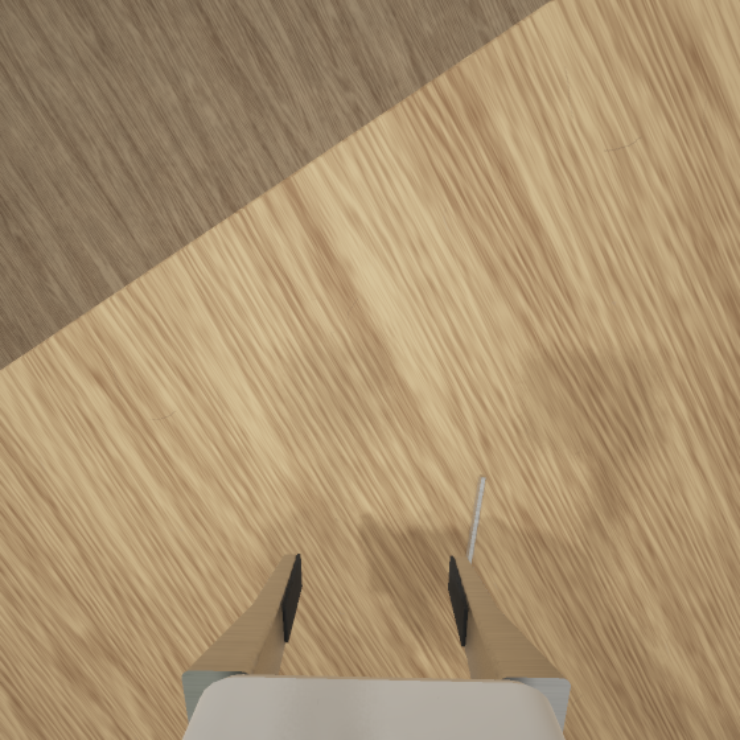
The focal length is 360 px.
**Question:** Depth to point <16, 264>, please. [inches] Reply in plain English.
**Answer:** It's roughly 37.9 inches from the lens.

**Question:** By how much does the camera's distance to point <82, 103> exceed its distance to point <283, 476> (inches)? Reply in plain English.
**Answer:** Around 25.7 inches deeper.

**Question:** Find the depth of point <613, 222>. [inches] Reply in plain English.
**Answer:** 7.5 inches.

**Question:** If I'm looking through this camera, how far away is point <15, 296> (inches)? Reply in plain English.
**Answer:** Roughly 38.5 inches.

